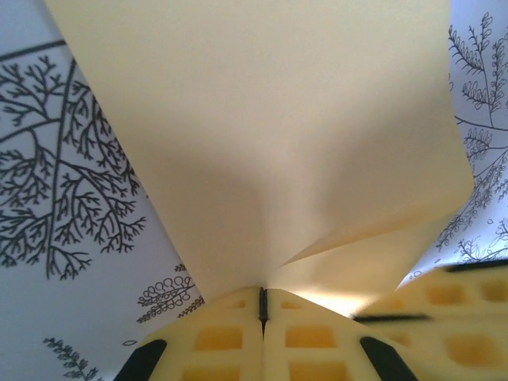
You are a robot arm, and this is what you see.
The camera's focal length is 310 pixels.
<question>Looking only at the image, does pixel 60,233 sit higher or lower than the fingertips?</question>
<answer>higher</answer>
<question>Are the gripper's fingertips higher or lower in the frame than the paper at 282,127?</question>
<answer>lower</answer>
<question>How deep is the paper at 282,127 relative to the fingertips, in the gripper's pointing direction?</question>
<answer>0.9 cm</answer>
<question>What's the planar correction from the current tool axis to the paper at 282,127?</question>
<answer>0.5 cm right, then 5.2 cm up</answer>
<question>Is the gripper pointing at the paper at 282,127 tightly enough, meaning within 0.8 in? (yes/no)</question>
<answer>no</answer>
